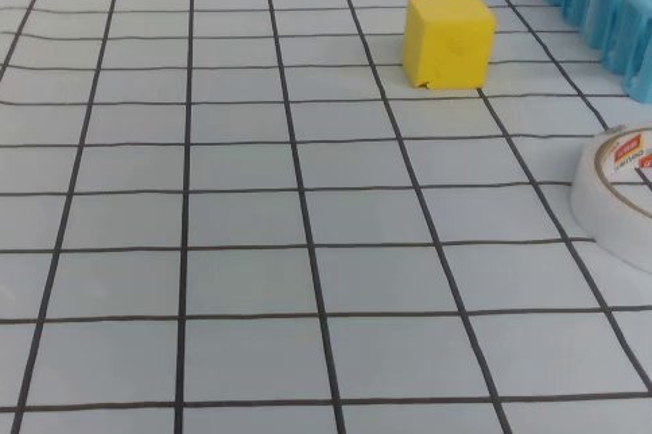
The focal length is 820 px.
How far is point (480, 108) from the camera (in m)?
0.41
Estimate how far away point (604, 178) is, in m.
0.32
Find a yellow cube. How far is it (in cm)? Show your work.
Pixel: (450, 27)
Opposite edges: (404, 41), (492, 41)
Apparent size = 492 - 404 = 88 px
Real size ≈ 4.5 cm
Depth = focal length * real size / apparent size = 820 * 4.5 / 88 = 41.9 cm
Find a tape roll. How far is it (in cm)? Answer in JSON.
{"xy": [621, 225], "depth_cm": 30.9}
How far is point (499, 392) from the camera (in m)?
0.26
